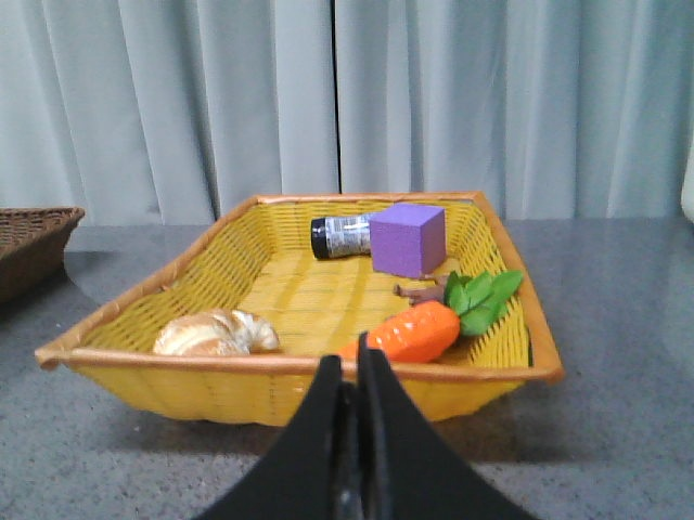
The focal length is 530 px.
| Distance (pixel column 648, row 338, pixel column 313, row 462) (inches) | 17 |
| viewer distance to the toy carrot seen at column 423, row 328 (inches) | 14 |
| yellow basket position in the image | column 272, row 384 |
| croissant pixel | column 215, row 335 |
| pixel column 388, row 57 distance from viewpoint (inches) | 28 |
